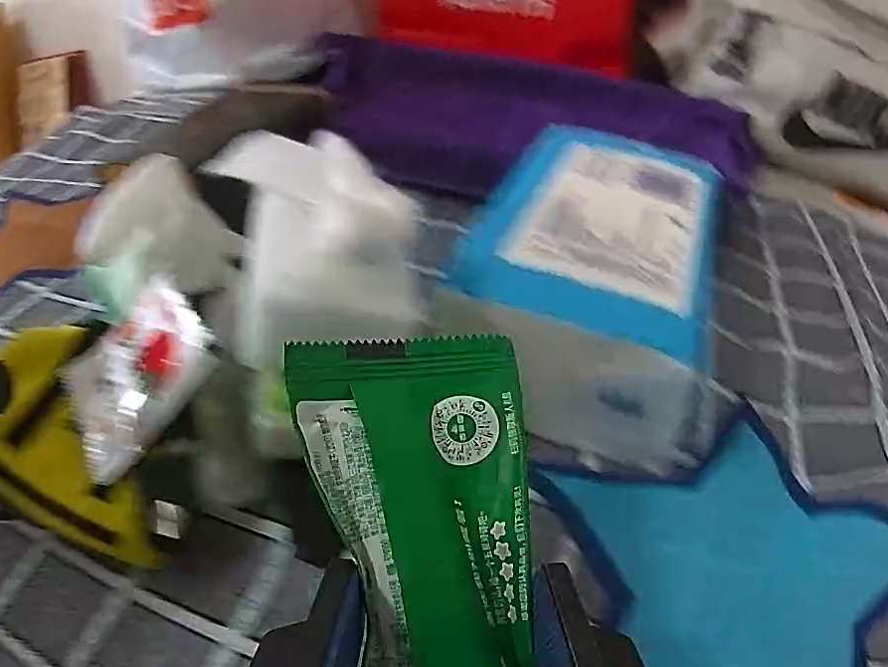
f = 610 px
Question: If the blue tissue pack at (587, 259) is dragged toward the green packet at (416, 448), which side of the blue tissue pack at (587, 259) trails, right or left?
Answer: right

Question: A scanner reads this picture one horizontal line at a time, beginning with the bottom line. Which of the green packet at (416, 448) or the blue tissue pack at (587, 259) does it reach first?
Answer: the green packet

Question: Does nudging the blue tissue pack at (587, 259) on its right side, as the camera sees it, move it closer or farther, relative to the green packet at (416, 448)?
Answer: closer

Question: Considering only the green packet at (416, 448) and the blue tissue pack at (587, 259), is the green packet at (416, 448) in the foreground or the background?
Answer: the foreground

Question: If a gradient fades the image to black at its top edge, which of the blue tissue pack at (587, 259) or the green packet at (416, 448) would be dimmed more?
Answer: the blue tissue pack

